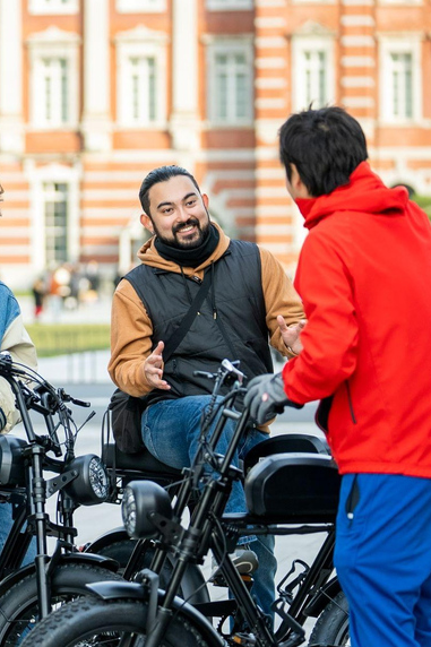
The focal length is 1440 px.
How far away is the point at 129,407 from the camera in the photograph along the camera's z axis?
477cm

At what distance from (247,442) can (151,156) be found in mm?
40862

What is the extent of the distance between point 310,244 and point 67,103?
4271 centimetres

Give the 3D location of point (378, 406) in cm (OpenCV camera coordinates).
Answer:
(40, 20, 353)

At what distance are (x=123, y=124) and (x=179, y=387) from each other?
40871mm

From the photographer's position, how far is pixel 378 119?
4370 centimetres

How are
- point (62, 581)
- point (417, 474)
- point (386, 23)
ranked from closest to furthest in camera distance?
point (417, 474) < point (62, 581) < point (386, 23)

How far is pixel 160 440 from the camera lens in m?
4.64

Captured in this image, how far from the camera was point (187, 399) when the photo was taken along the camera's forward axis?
4.61 metres

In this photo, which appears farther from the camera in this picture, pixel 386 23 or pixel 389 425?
pixel 386 23

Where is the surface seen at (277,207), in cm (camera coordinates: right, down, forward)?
(189, -352, 4365)

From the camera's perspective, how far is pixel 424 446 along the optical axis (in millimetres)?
3520

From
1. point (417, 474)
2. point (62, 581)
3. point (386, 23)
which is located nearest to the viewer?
point (417, 474)

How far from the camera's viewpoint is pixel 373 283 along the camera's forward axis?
3.54m

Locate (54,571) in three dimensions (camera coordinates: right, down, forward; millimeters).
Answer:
(-467, 722, 4197)

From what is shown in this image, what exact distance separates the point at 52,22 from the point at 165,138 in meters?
5.10

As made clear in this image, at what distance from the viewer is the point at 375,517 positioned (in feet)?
11.6

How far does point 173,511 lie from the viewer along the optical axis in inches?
152

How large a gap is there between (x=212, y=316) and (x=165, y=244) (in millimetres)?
288

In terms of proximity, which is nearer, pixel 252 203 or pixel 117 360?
pixel 117 360

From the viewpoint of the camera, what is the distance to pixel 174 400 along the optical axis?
15.2 feet

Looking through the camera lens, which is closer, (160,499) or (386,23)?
(160,499)

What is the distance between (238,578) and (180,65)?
136ft
